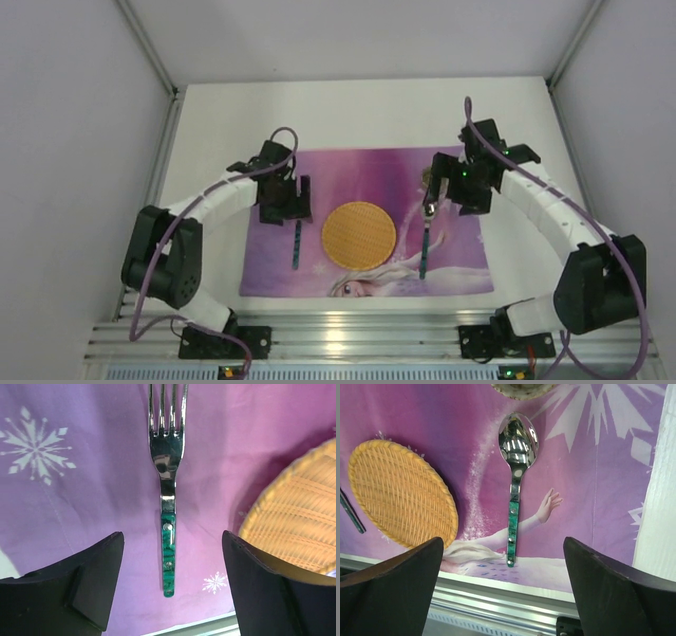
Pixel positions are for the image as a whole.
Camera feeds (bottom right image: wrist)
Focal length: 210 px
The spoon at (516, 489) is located 3.9 in from the end effector's fingertips.
